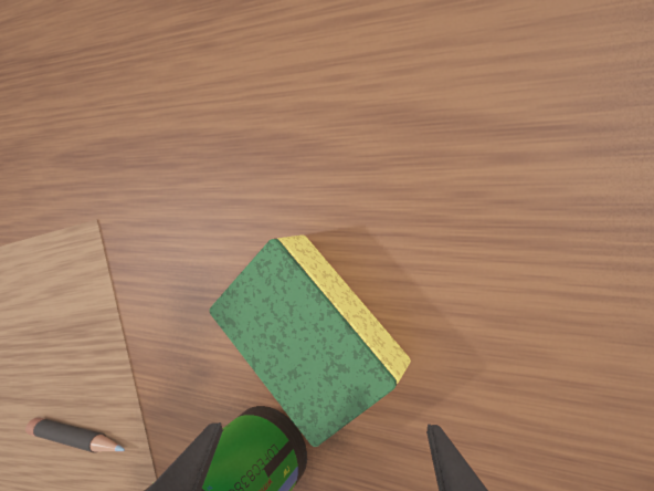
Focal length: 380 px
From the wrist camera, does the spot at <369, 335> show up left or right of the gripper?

The answer is right.

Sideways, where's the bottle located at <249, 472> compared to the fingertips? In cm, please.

Best guess: 5.4 cm to the left.

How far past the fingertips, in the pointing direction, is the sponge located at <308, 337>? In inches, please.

Approximately 3.3 in.

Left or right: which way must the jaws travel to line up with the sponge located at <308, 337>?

The answer is left.

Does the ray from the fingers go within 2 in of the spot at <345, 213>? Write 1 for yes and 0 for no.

1

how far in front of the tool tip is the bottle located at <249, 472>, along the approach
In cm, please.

5.3 cm.

